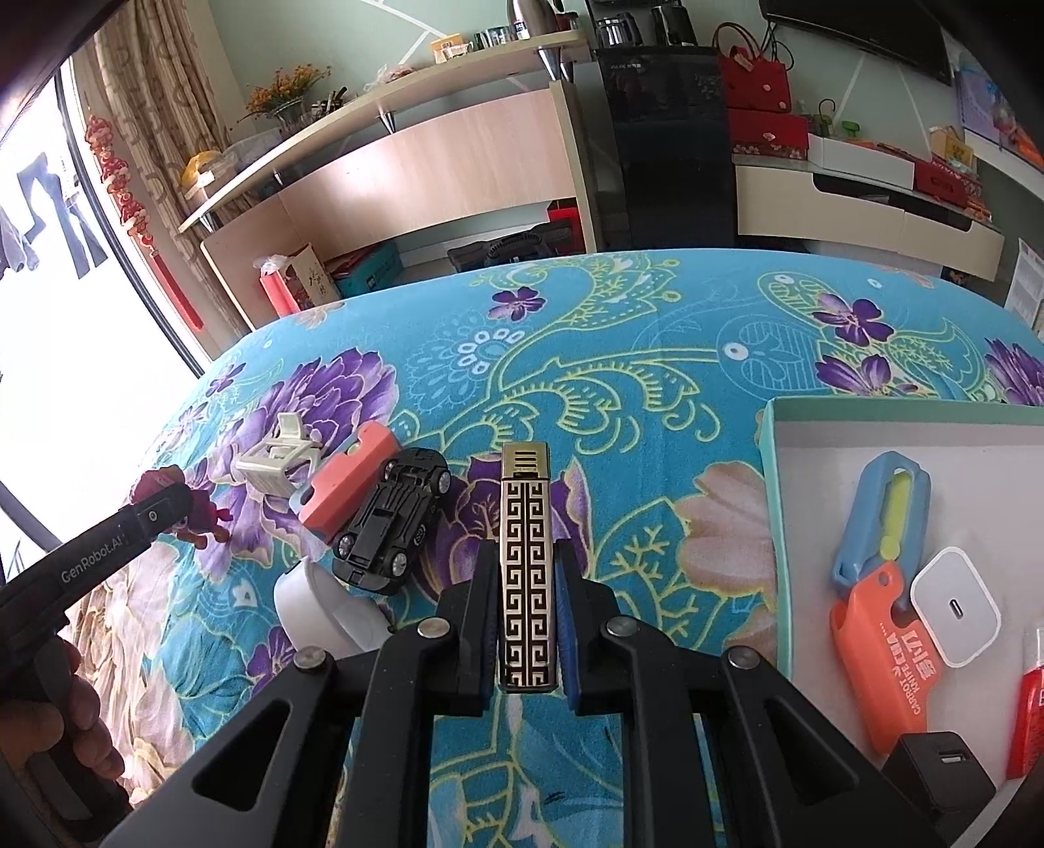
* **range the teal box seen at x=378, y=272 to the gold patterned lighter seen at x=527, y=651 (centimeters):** 168.2
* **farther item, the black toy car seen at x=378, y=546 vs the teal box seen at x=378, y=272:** teal box
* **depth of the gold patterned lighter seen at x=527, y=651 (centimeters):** 9.4
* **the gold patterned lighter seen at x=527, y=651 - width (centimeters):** 1.4
